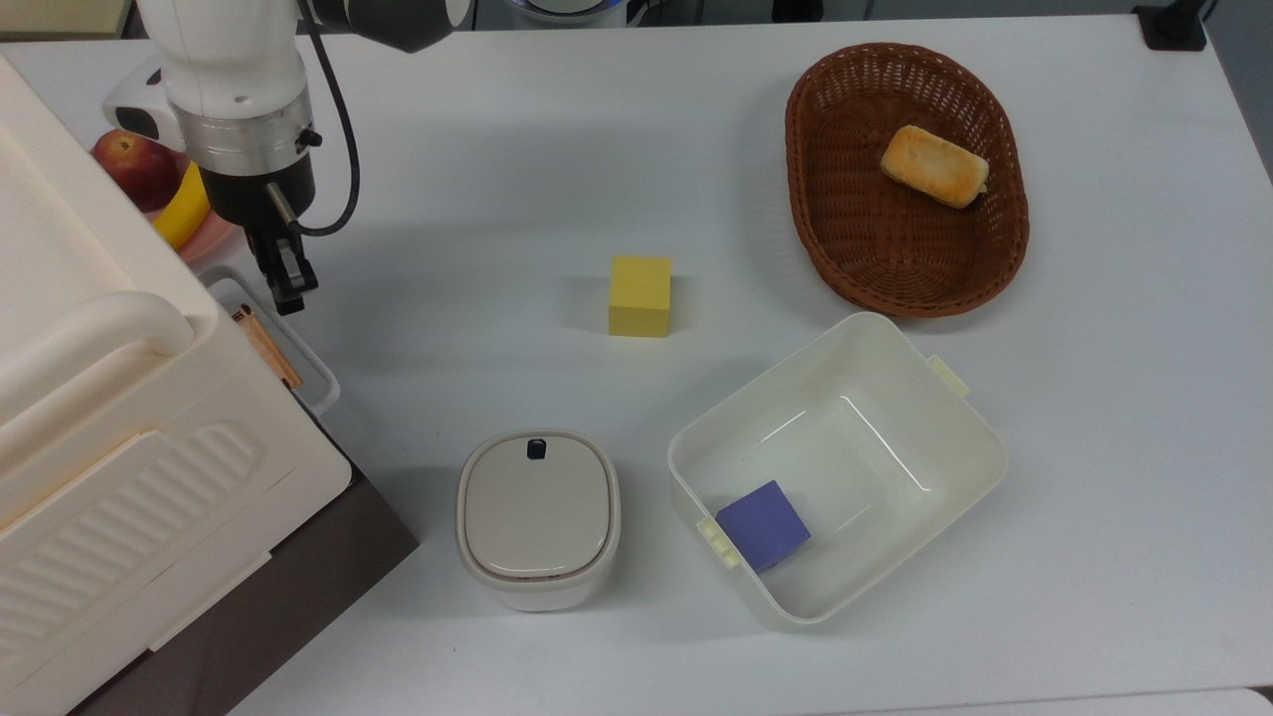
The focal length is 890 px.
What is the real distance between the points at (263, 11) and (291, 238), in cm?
18.4
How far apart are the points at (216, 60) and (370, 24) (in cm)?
10.2
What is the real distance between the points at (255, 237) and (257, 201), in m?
0.055
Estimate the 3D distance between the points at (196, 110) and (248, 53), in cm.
5.6
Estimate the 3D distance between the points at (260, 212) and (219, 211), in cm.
3.2
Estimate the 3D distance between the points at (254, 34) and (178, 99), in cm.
7.5
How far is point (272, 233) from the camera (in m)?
0.637
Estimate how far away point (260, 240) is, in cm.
66.1
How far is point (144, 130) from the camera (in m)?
0.583
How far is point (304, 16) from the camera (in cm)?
58.9
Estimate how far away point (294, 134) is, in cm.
58.4
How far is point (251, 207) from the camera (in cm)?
61.5
